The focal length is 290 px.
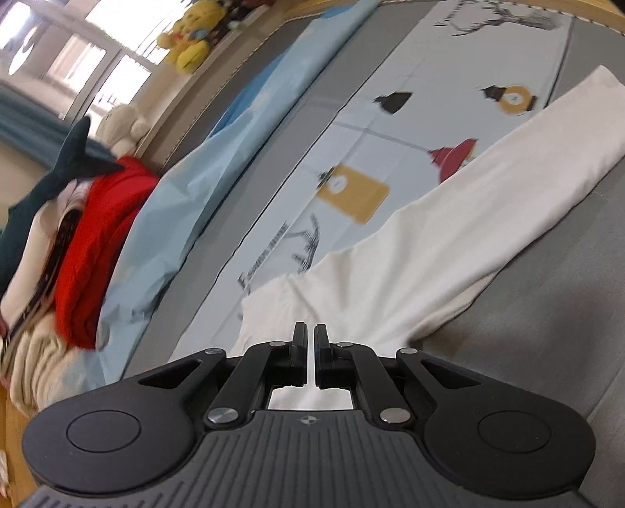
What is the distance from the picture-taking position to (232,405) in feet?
0.200

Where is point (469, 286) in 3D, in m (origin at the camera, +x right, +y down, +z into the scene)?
(0.150, 0.022, 0.246)

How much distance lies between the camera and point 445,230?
27.9 centimetres

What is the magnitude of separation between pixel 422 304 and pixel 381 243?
0.292 ft

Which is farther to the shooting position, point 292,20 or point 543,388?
point 292,20

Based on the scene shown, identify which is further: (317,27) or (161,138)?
(161,138)

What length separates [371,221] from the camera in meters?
0.344

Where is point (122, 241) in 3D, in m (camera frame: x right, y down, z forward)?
(-0.463, -0.052, 0.620)

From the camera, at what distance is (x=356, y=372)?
80mm

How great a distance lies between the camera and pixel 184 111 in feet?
3.161

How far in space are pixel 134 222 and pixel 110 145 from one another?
2.108ft

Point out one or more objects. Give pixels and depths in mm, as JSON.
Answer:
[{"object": "printed bedspread", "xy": [391, 129], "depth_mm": 373}, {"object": "white garment", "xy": [449, 235], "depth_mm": 275}]

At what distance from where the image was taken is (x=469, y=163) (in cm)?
28.2

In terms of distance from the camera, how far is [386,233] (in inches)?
12.80

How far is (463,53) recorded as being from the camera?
330 mm

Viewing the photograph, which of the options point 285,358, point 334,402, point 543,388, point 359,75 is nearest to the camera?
point 285,358

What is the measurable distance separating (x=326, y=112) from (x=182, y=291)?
0.462 metres

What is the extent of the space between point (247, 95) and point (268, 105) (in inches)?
8.17
